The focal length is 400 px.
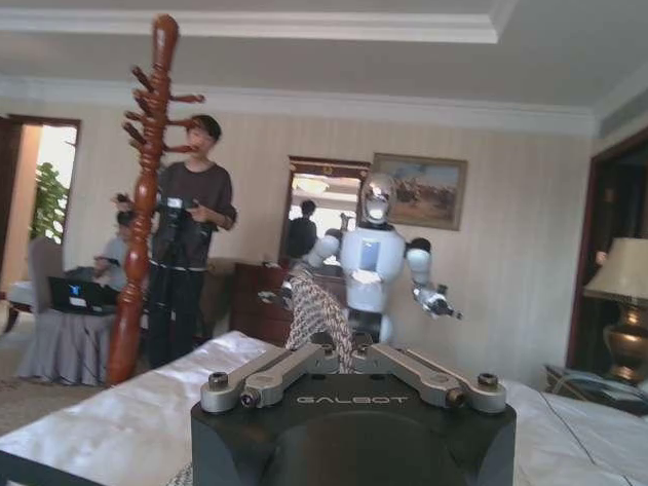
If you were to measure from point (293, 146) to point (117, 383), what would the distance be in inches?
111.68

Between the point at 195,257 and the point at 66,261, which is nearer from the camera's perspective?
the point at 195,257

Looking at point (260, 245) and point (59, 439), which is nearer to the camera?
point (59, 439)

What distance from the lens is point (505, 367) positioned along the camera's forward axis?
3.326 meters

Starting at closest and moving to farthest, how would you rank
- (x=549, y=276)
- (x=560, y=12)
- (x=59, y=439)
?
(x=59, y=439)
(x=560, y=12)
(x=549, y=276)

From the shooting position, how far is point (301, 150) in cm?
375.9

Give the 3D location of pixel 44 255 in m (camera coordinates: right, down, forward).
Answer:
(-1.893, 0.084, 2.678)

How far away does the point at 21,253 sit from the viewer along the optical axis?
184.12 inches

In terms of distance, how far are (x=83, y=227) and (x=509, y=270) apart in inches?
163.80

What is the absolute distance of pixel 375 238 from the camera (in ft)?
5.828

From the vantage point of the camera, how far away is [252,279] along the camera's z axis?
3.310 metres

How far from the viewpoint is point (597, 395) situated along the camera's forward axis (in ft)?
5.780

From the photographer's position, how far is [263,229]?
3.781m

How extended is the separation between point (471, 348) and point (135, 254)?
2906 mm

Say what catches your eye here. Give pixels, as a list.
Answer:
- herringbone cloth [311,310]

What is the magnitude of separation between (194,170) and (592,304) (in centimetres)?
306.5

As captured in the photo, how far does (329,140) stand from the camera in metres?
3.717

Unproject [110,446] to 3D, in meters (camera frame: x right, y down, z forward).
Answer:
(-0.409, 0.390, 0.755)
